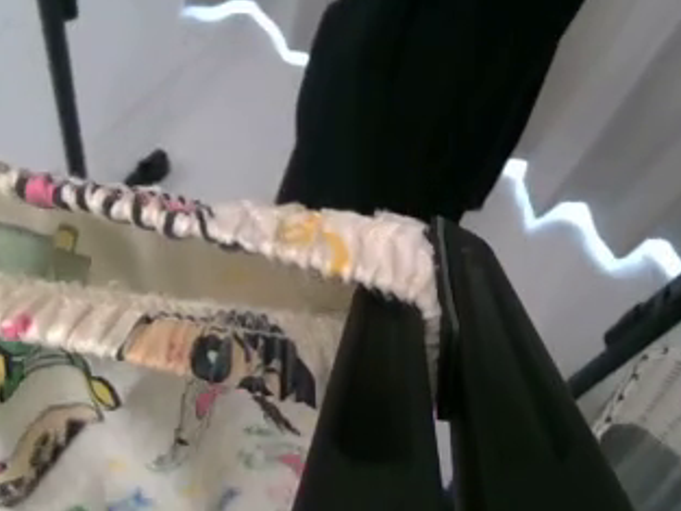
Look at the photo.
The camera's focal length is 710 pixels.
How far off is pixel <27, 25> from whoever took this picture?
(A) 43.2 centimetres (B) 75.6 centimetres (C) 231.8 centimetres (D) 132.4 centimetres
(D) 132.4 centimetres
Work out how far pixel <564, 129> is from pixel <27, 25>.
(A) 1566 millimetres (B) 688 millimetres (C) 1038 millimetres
(C) 1038 millimetres
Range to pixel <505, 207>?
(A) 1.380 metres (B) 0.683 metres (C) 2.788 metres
(A) 1.380 metres
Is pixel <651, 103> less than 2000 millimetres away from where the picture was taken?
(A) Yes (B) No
(A) Yes
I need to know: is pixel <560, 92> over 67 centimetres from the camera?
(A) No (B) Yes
(B) Yes
